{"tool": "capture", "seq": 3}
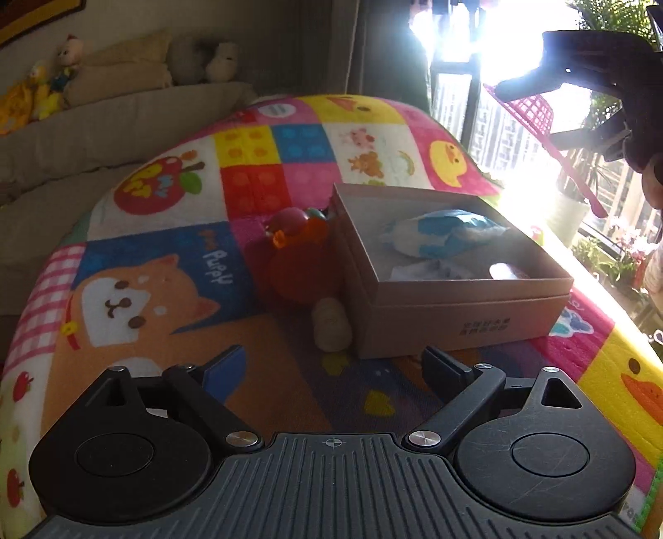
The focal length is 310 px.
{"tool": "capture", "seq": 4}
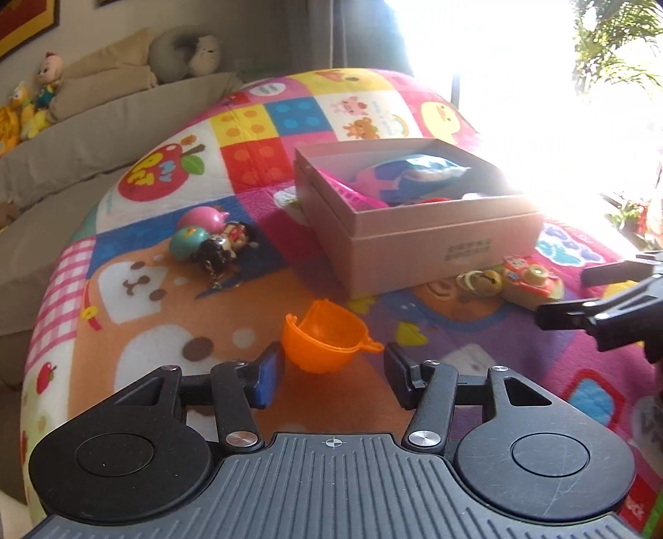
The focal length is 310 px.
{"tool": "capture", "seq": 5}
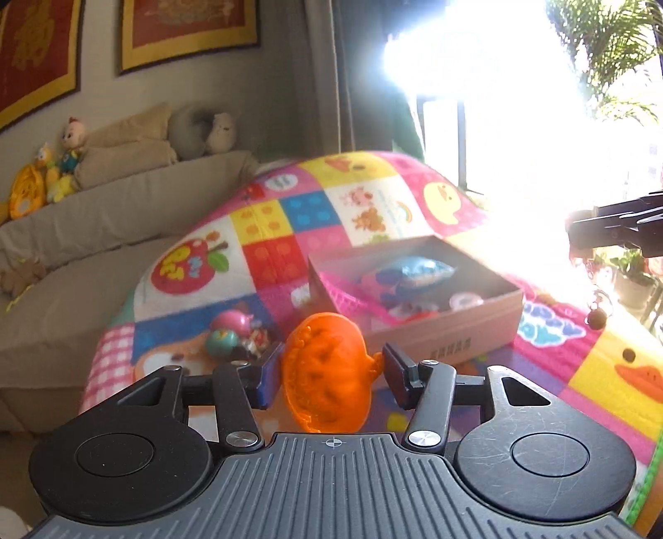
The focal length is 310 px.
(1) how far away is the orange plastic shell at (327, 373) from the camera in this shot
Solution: 12.6 centimeters
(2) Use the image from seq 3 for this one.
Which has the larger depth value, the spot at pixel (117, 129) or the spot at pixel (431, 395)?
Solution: the spot at pixel (117, 129)
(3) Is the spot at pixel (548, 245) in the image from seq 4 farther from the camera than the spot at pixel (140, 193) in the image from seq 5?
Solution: no
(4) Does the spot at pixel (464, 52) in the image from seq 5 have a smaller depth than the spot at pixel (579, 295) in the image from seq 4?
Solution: no
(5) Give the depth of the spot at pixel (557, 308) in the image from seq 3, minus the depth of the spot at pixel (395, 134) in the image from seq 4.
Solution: -31.5 centimeters
